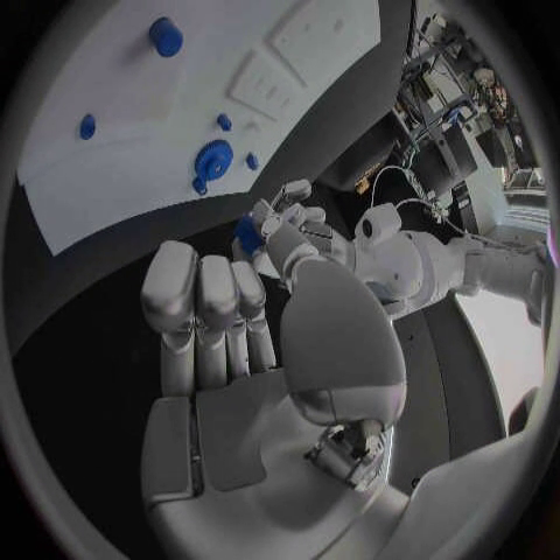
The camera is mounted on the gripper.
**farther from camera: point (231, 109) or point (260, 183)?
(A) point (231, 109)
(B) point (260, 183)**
B

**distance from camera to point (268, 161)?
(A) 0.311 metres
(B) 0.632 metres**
A

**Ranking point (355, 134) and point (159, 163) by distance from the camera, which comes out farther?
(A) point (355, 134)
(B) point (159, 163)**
A

